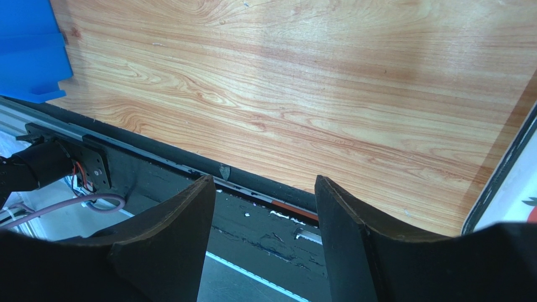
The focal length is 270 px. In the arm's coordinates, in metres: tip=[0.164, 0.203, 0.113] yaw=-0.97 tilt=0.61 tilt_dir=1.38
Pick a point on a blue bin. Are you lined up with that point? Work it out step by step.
Blue bin: at (34, 60)
Going straight down, the gripper lands at: (318, 122)
Error right in the picture ~ -0.330 m
Error up in the picture ~ 0.040 m
Picture right, in the arm's axes = (cos(yaw), sin(yaw)) = (cos(-0.97), sin(-0.97)) = (0.565, -0.825)
Picture up, in the arm's axes = (-sin(yaw), cos(yaw)) = (0.825, 0.565)
Move = error right * picture right + error up * picture up = -0.330 * (0.565, -0.825) + 0.040 * (0.825, 0.565) = (-0.153, 0.295) m
Target = tip + move = (0.164, 0.203) + (-0.153, 0.295) = (0.011, 0.498) m
Distance to move = sqrt((-0.153)**2 + 0.295**2) = 0.332 m
Lined up (within 0.02 m)? 0.332 >= 0.02, so no
